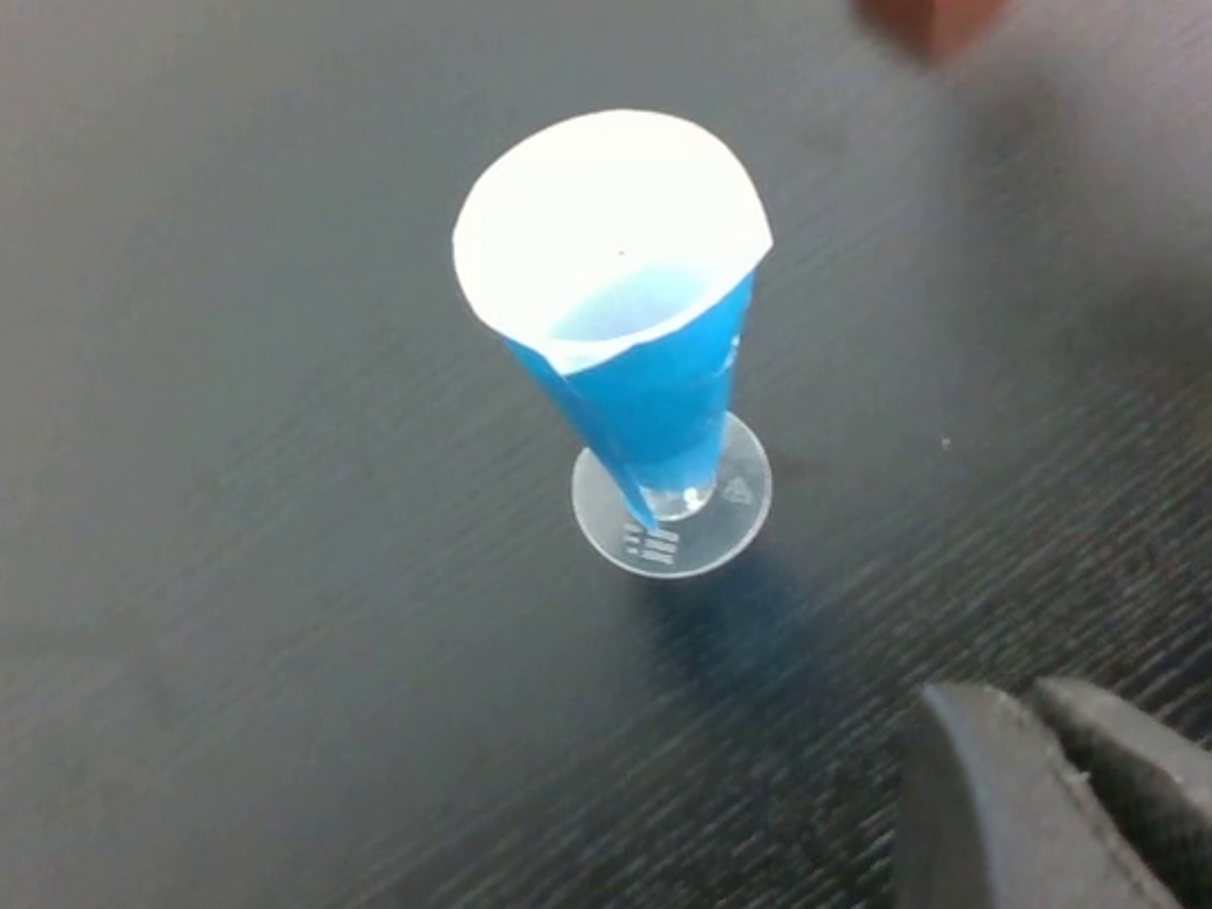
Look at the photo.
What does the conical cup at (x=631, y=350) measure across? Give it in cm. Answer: approximately 5.4cm
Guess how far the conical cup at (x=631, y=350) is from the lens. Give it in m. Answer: approximately 0.253m
